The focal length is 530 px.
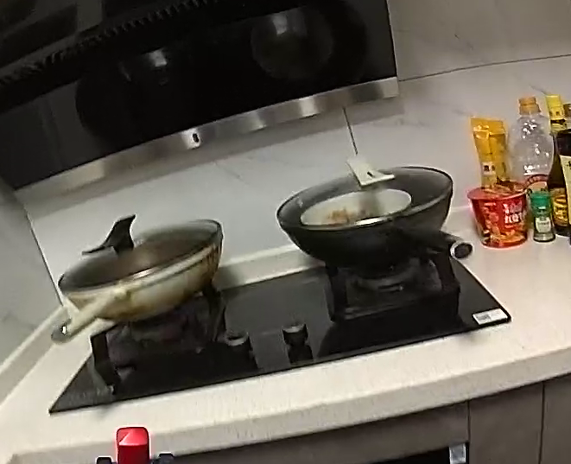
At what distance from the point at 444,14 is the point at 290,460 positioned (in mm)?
988

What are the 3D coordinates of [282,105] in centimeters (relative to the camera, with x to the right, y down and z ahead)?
(0.4, -25.9, 109.0)

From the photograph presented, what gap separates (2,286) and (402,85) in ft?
3.21

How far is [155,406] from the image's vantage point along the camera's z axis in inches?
29.40

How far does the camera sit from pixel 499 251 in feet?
3.39

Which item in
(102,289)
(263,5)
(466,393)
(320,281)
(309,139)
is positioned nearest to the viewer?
(466,393)

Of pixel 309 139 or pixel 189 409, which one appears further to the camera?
pixel 309 139

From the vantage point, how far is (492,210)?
40.77 inches

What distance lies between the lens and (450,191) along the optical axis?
0.89 metres

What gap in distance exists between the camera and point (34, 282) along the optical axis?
1.16 metres

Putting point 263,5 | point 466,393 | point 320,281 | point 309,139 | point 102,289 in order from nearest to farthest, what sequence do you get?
point 466,393 < point 102,289 < point 263,5 < point 320,281 < point 309,139

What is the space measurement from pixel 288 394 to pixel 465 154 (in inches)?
29.80

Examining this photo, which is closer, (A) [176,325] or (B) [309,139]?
(A) [176,325]

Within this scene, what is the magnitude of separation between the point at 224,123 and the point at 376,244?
437 millimetres

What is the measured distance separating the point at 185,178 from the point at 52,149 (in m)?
0.30

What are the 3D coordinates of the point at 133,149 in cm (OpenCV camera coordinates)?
(-31.2, -18.2, 110.0)

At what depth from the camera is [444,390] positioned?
659 mm

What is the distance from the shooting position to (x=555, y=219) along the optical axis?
102.8 cm

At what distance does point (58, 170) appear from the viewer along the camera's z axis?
1102 mm

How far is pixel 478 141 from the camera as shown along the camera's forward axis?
115.1cm

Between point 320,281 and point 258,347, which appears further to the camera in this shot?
point 320,281

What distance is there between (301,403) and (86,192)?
78.5 centimetres

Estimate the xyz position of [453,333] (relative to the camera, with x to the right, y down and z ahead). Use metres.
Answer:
(0.251, 0.134, 0.754)
